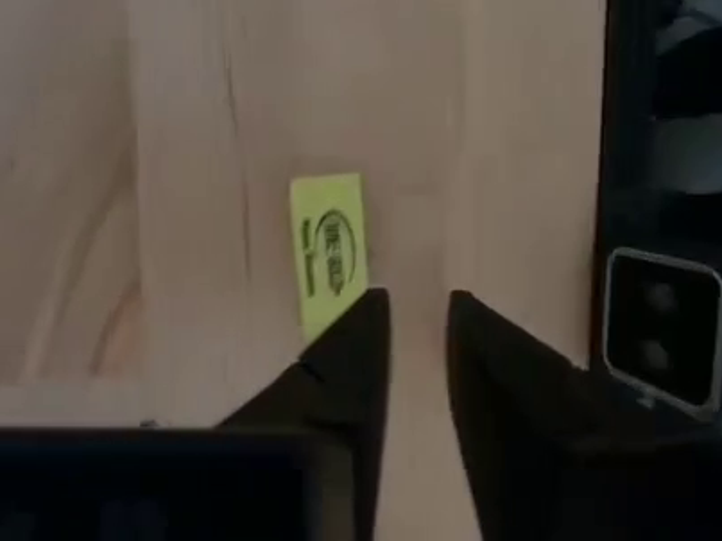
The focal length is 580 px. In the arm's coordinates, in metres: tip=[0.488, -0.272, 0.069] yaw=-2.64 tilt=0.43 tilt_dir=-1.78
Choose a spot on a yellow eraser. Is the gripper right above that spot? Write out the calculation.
Yellow eraser: pixel (326, 210)
Where the gripper would land: (340, 281)
Error right in the image ≈ -0.004 m
Error up in the image ≈ 0.022 m
Image right, in the arm's axes = (cos(yaw), sin(yaw)) = (cos(-2.64), sin(-2.64)) = (-0.877, -0.481)
Image up, in the arm's axes = (-sin(yaw), cos(yaw)) = (0.481, -0.877)
Move = error right × image right + error up × image up = -0.004 × (-0.877, -0.481) + 0.022 × (0.481, -0.877) = (0.014, -0.017) m
New position = tip + move = (0.488, -0.272) + (0.014, -0.017) = (0.502, -0.289) m
Distance to move = √(0.014² + (-0.017)²) = 0.022 m
Lined up (within 0.02 m)? 0.022 ≥ 0.02, so no
